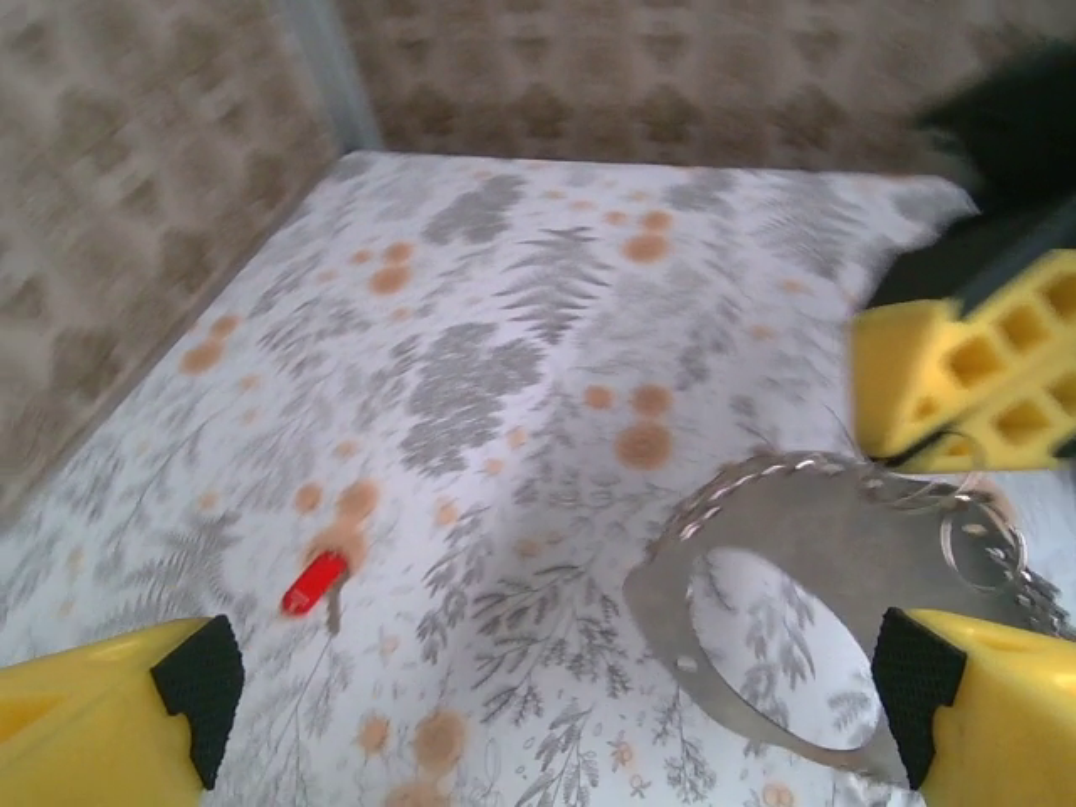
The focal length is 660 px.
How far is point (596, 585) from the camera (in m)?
0.392
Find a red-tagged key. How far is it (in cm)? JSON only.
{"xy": [327, 570], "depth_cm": 42.1}
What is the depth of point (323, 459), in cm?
48.7
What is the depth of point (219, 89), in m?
0.654
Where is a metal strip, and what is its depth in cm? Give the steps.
Location: (363, 133)
Edges: (314, 80), (355, 64)
Size in the image = √((355 - 314)² + (80 - 64)²) = 44 px
Actual size ≈ 5.1 cm
Distance = focal length × actual size / size in the image = 660 × 5.1 / 44 = 76.5 cm
